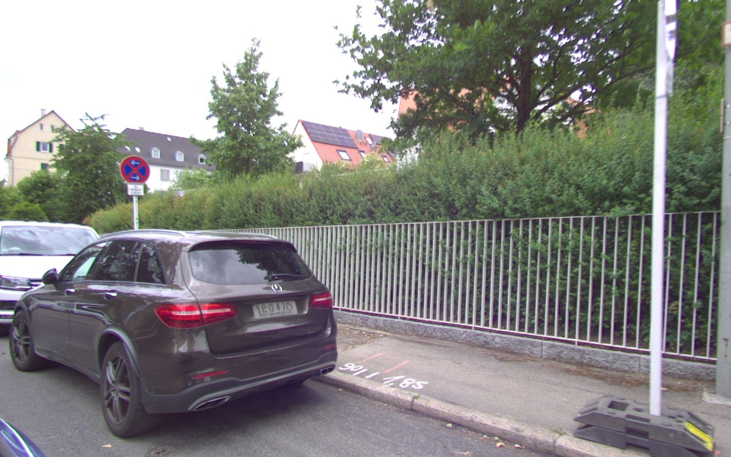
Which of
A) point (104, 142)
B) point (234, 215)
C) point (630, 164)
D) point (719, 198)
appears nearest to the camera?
point (719, 198)

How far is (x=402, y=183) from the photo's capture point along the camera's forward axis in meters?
6.99

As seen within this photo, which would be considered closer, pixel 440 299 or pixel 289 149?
pixel 440 299

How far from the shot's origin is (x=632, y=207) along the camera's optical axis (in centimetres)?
461

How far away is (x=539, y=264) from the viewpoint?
545 cm

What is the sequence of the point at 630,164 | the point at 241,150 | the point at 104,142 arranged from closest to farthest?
1. the point at 630,164
2. the point at 241,150
3. the point at 104,142

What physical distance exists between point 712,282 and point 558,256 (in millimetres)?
1493

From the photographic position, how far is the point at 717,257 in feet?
14.0

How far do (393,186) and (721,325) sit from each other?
4.50m

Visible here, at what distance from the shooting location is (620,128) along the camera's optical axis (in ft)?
16.2

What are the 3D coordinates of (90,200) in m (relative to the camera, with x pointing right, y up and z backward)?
(-24.11, 2.38, -38.65)

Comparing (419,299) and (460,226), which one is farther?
(419,299)

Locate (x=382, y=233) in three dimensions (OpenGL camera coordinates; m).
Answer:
(0.29, -0.09, -7.04)

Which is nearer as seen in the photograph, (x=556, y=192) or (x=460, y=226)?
(x=556, y=192)

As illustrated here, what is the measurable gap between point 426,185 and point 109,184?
136ft

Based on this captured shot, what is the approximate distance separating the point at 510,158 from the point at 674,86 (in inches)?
119

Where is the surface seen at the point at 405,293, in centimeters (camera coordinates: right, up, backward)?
(66, -104, -714)

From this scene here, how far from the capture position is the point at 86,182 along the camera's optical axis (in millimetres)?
38371

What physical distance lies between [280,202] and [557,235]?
18.3ft

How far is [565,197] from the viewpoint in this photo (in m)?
5.12

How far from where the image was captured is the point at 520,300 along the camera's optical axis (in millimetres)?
5654

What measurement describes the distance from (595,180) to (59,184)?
41.4 metres

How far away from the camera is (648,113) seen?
15.5 ft
